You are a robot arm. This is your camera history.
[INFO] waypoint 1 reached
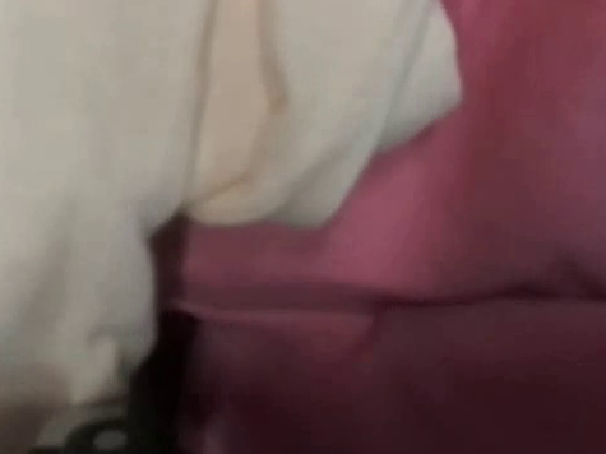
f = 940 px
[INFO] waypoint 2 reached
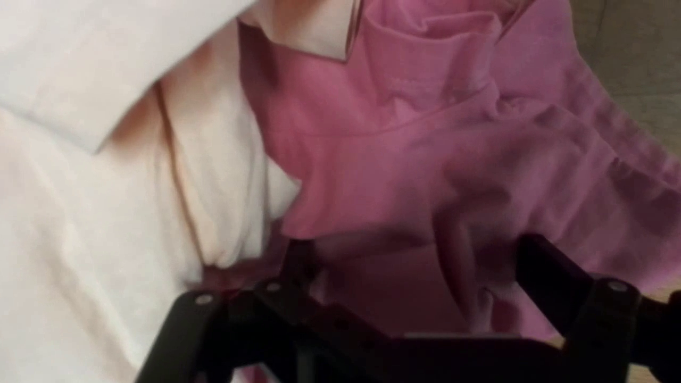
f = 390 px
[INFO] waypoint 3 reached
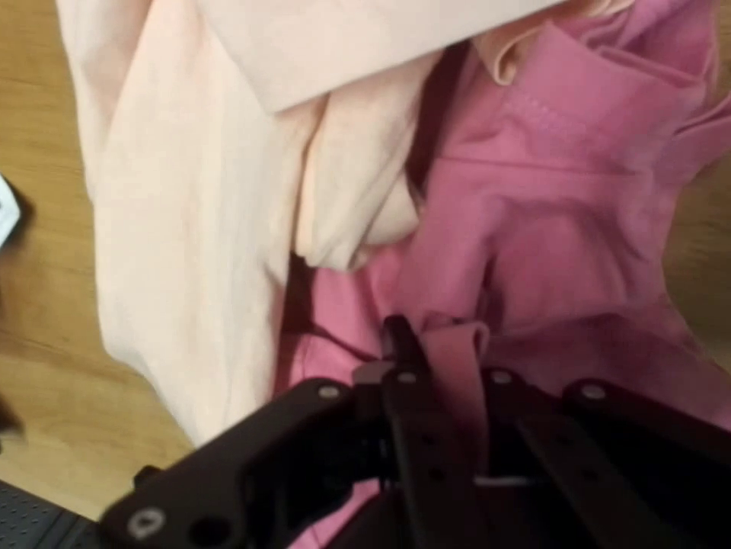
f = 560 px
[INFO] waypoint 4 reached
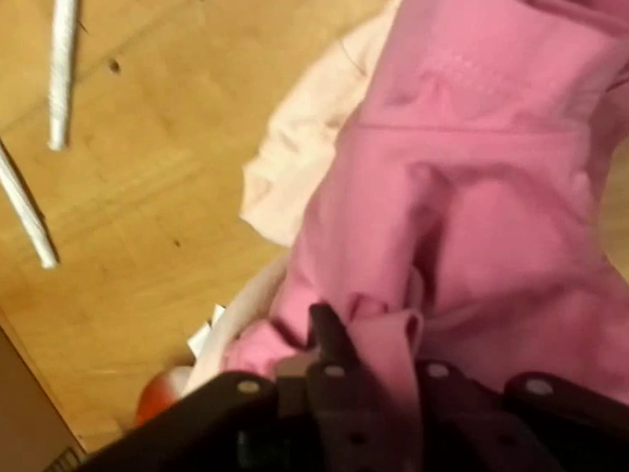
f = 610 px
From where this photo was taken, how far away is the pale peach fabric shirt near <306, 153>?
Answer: About 374 millimetres
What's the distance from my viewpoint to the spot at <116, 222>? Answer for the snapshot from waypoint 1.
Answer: About 112 millimetres
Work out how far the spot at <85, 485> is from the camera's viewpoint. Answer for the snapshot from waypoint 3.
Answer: About 376 millimetres
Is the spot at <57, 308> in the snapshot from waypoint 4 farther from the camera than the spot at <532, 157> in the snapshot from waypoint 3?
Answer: Yes
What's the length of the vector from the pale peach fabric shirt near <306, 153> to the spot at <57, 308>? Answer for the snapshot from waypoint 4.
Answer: About 333 millimetres
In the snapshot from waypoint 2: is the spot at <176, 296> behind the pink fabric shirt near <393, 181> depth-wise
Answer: No
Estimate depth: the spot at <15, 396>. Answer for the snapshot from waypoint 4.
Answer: About 607 millimetres
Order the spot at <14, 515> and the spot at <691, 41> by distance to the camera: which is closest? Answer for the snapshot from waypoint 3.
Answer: The spot at <691, 41>
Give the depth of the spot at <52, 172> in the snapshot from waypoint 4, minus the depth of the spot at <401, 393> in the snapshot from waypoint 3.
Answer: 374 millimetres
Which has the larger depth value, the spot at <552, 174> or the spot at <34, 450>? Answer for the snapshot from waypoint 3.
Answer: The spot at <34, 450>
